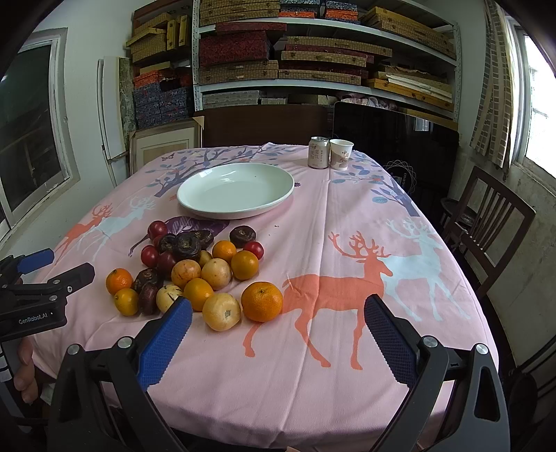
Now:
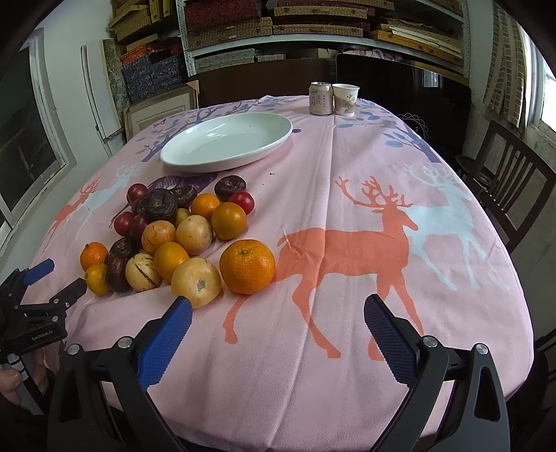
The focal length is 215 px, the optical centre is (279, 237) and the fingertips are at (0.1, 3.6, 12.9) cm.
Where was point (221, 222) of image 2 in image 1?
[240, 266]
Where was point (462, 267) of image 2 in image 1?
[427, 303]
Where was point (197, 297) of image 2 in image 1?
[224, 323]
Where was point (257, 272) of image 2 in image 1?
[271, 306]
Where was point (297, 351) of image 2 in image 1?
[299, 362]
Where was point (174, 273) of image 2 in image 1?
[205, 303]
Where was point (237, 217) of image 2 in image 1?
[252, 262]
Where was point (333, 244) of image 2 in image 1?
[325, 287]
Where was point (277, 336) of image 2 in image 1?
[284, 352]
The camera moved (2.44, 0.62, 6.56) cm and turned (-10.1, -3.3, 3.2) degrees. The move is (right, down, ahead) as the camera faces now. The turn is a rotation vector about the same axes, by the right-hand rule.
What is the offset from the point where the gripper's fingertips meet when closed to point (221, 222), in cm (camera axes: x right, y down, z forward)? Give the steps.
Match in image 1: (240, 266)
Lens distortion: small
Corrected for the turn = (240, 266) rotated by (10.1, 3.3, -3.2) degrees = (254, 230)
Parallax in x = 254 - 221 = 33 px
Pixels from centre = 254 - 279 = -25 px
Depth = (focal length * move right - pixels from centre * move ahead) / parallax = (215 * 2.44 - (-25) * 6.56) / 33 = (524.6 - (-164)) / 33 = 688.6 / 33 = 20.9 cm
Right of the camera: about -5.8 cm
Down from the camera: about -1.5 cm
From the fingertips = (right, down, depth) - fingertips = (-5.8, -1.5, 20.9) - (0.1, 3.6, 12.9) = (-5.9, -5.1, 8.0) cm
Between the fingers? no
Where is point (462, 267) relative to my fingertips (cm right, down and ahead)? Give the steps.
Match in image 1: (427, 303)
Lens distortion: too large to triangulate
Depth by eye: about 16.2 cm
Right of the camera: about 19.1 cm
Down from the camera: about 3.2 cm
From the fingertips = (right, down, depth) - fingertips = (19.1, 3.2, 16.2) - (0.1, 3.6, 12.9) = (19.0, -0.4, 3.3) cm
Between the fingers? no
